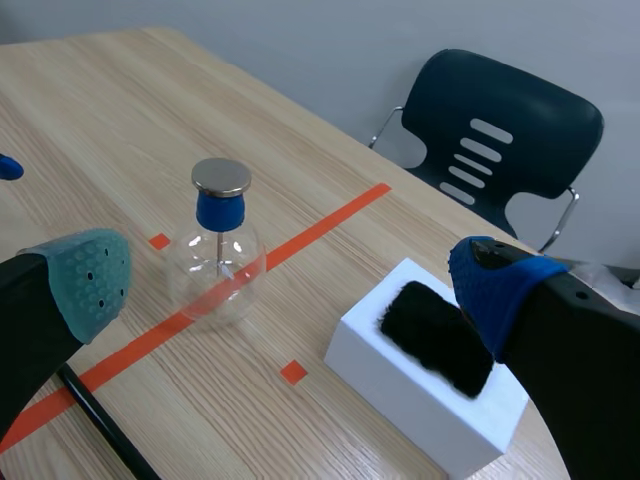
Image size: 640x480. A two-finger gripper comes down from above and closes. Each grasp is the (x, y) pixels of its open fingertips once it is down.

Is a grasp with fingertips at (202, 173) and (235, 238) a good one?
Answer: Yes

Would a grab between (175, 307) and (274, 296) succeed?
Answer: No

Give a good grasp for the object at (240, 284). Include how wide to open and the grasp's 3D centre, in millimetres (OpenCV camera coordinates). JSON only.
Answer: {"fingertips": [[172, 210], [267, 212]], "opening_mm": 77, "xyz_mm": [-87, -22, 325]}

